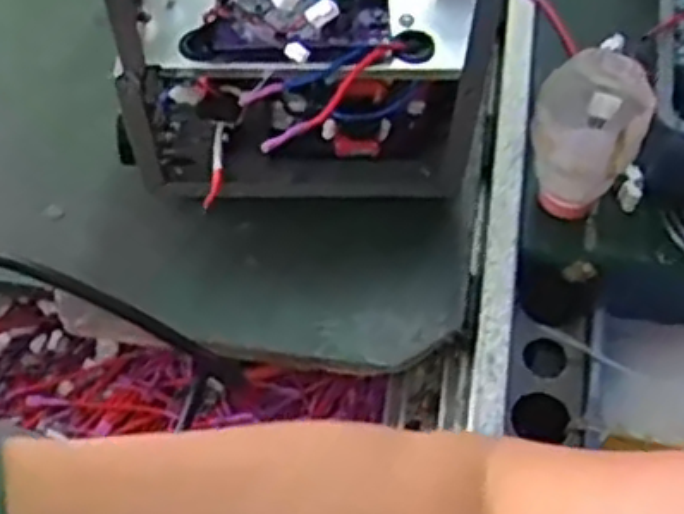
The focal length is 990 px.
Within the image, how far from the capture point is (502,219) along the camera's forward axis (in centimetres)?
68.9

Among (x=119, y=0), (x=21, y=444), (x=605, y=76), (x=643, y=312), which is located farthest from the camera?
(x=643, y=312)

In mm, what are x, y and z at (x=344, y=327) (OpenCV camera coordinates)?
(2, 45, 626)

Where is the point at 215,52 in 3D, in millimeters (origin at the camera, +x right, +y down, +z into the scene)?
(-71, -114, 563)

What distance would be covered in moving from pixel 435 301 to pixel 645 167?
170 mm

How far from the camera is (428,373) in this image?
0.692m

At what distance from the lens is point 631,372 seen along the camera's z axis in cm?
68.2

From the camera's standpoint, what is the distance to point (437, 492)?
0.381 m

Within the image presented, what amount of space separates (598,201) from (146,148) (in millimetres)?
305

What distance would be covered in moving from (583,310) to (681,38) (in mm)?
201

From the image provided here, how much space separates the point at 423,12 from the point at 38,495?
39.0cm

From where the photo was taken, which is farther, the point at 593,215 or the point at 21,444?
the point at 593,215

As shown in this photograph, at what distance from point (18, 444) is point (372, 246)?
1.175 ft

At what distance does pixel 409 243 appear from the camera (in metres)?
0.679

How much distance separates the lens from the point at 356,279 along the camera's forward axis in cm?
66.7

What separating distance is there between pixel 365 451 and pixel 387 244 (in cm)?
30.3

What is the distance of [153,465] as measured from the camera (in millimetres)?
365

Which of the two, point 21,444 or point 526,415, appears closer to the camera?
point 21,444

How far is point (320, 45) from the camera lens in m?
0.562

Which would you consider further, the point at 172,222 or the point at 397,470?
the point at 172,222

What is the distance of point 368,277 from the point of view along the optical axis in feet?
2.193

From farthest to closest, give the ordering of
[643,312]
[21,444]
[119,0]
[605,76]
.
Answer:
[643,312]
[605,76]
[119,0]
[21,444]

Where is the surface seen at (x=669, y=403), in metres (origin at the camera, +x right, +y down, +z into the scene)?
(0.224, 0.100, 0.674)
